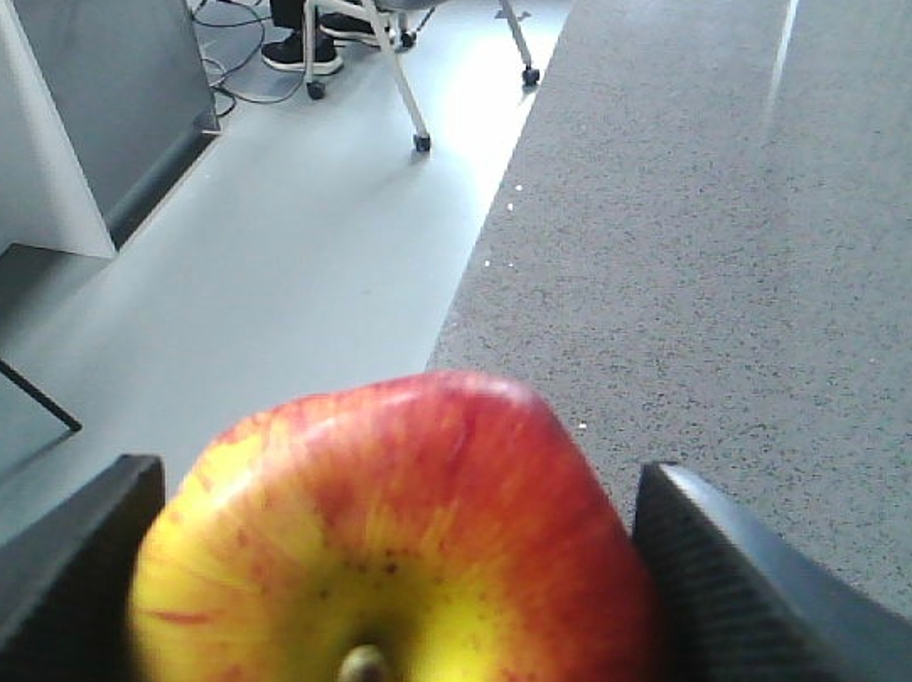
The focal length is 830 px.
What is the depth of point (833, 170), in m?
0.814
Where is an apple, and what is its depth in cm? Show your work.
Position in the image: (391, 559)
Endpoints: (139, 555), (638, 555)
Span in the image = 638 − 139 = 499 px
True span ≈ 6.1 cm
Distance = focal length × true span / span in the image = 830 × 6.1 / 499 = 10.1 cm
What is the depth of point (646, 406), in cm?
62.2
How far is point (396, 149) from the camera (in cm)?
248.2
